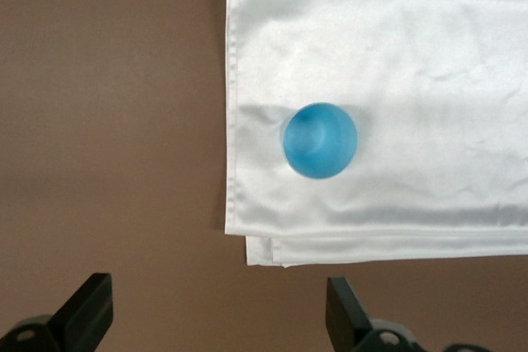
Which of the cloth at (425, 46) and the blue cup at (320, 134) is the camera farther from?
A. the blue cup
B. the cloth
Answer: B. the cloth
7 inches of clearance, enough for the blue cup at (320, 134)?
A. Yes
B. No
Answer: A. Yes
